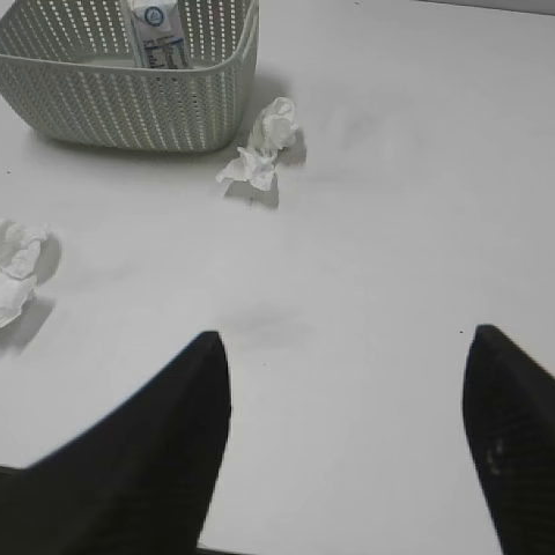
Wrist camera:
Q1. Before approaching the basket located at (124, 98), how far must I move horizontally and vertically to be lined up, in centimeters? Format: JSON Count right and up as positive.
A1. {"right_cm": -15.9, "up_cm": 0.5}

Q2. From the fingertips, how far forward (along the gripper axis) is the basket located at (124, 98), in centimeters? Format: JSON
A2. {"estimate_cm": 33.2}

